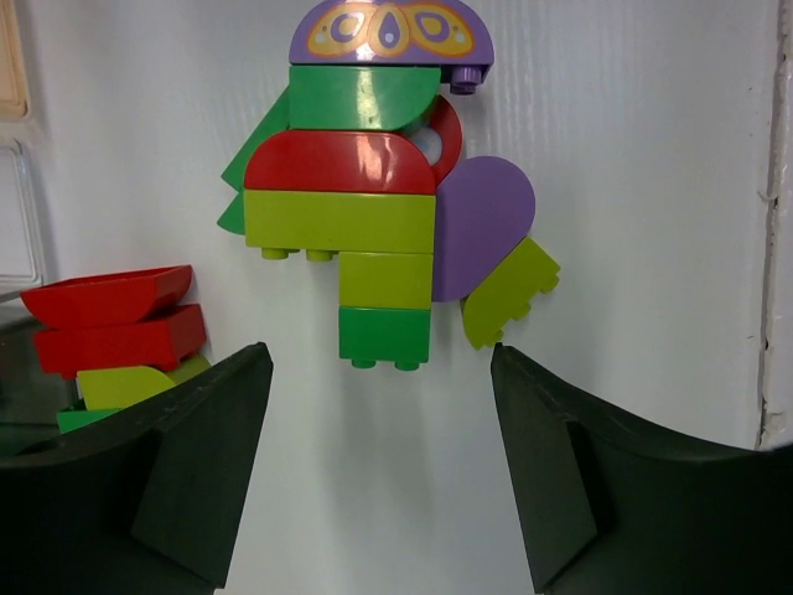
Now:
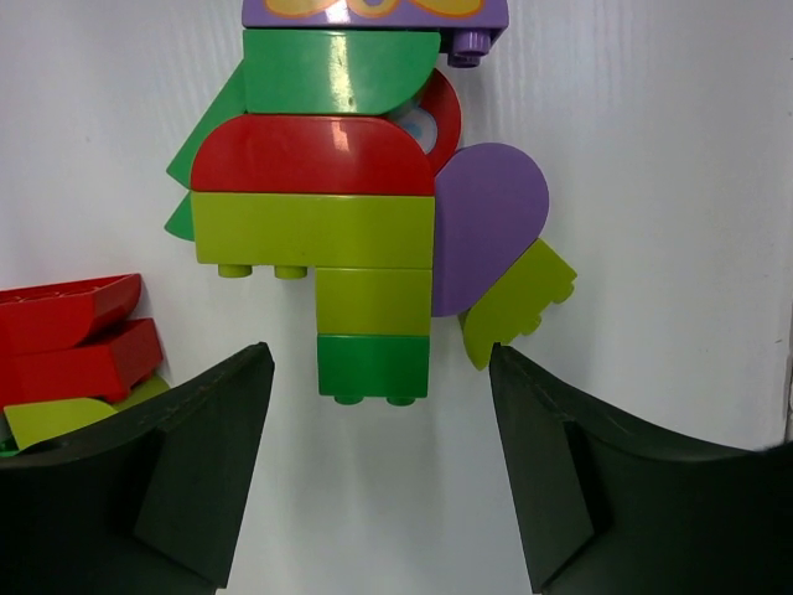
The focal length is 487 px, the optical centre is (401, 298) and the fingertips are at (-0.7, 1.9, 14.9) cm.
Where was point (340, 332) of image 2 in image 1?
[358, 305]
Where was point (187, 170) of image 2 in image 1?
[240, 174]
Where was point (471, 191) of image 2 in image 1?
[470, 195]
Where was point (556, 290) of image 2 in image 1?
[543, 281]
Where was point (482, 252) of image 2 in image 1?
[479, 246]
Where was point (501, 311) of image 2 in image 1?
[495, 298]
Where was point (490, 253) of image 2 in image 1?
[485, 247]
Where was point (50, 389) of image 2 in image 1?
[114, 358]
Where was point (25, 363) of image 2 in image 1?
[93, 335]
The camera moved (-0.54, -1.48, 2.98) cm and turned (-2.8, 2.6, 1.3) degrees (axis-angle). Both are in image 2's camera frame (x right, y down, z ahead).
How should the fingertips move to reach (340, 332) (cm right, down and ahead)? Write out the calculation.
Match in image 1: (358, 305)
Lens distortion: small
With the camera's turn undone = (358, 305) rotated by (2.8, -2.6, -1.3) degrees = (335, 282)
Disparity in y = 282 - 332 = -50 px
Pixels from centre = 282 - 298 = -16 px
Depth = (focal length * move down - pixels from centre * move ahead) / disparity = (487 * (-1.48) - (-16) * 2.98) / (-50) = (-720.76 - (-47.68)) / (-50) = -673.08 / (-50) = 13.5 cm
Right of the camera = (x - centre x) * depth / focal length = (340 - 401) * 13.5 / 487 = -1.7 cm
Down from the camera = (y - centre y) * depth / focal length = (332 - 298) * 13.5 / 487 = 0.9 cm
From the fingertips = (right, down, depth) - fingertips = (-1.7, 0.9, 13.5) - (-0.7, 1.9, 14.9) = (-1.0, -1.0, -1.4) cm
Is that point where the fingertips would close? maybe
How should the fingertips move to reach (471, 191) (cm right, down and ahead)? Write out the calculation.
Match in image 1: (470, 195)
Lens distortion: small
With the camera's turn undone = (470, 195) rotated by (2.8, -2.6, -1.3) degrees = (446, 169)
Disparity in x = 446 - 471 = -25 px
Pixels from centre = 446 - 401 = 45 px
Depth = (focal length * move right - pixels from centre * move ahead) / disparity = (487 * (-0.54) - 45 * 2.98) / (-25) = (-262.98 - 134.1) / (-25) = -397.08 / (-25) = 15.9 cm
Right of the camera = (x - centre x) * depth / focal length = (471 - 401) * 15.9 / 487 = 2.3 cm
Down from the camera = (y - centre y) * depth / focal length = (191 - 298) * 15.9 / 487 = -3.5 cm
From the fingertips = (right, down, depth) - fingertips = (2.3, -3.5, 15.9) - (-0.7, 1.9, 14.9) = (3.0, -5.4, 1.0) cm
Is that point where the fingertips would close? no
